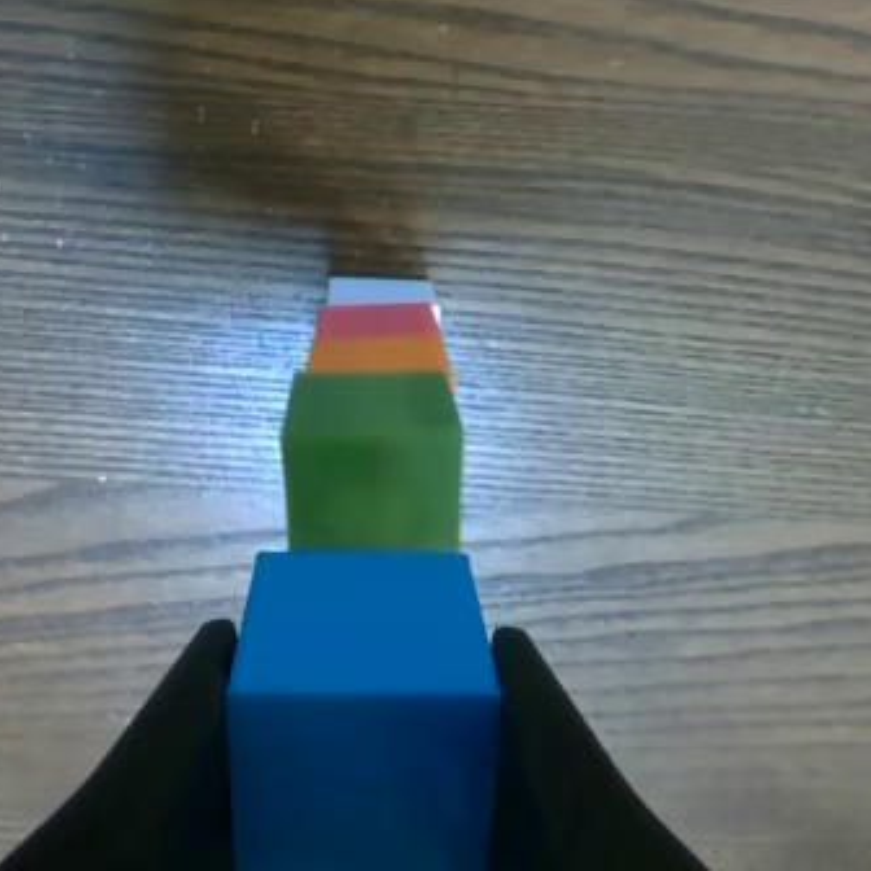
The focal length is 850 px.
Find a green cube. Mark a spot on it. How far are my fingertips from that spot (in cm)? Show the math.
Where the fingertips would meet: at (354, 674), depth ~ 9.9 cm
Green cube: at (374, 434), depth ~ 12.1 cm
Ahead = object depth - fingertip depth = 12.1 - 9.9 = 2.2 cm
Right of the fingertips ~ 0.3 cm
Down from the fingertips ~ -2.8 cm
Total distance = sqrt(ahead**2 + right**2 + down**2) = sqrt(2.2**2 + 0.3**2 + (-2.8)**2) = 3.6 cm
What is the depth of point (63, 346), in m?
0.222
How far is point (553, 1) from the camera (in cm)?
19.4
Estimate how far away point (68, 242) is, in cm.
21.3
